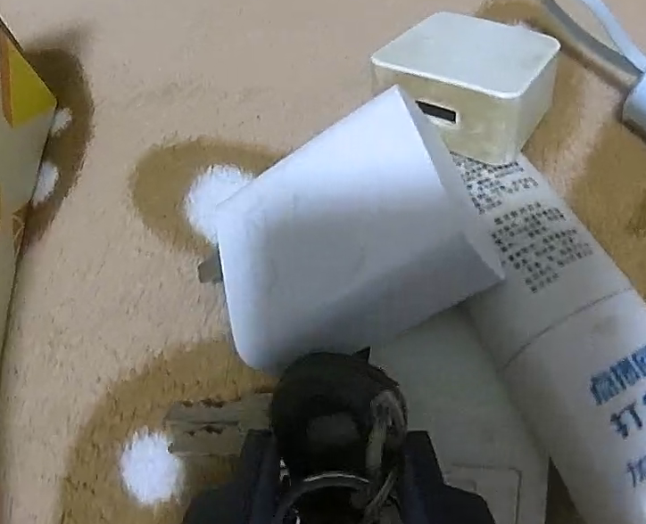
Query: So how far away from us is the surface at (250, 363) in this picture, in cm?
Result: The surface at (250, 363) sits about 12.7 cm away.
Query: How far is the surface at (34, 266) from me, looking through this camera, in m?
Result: Depth: 0.172 m.
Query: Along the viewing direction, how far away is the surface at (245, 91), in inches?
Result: Somewhere near 7.4 in.
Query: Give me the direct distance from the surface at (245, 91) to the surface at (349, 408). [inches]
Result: I get 4.8 in.
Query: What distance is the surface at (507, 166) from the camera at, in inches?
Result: Approximately 5.7 in.
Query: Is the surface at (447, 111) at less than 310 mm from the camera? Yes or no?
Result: Yes
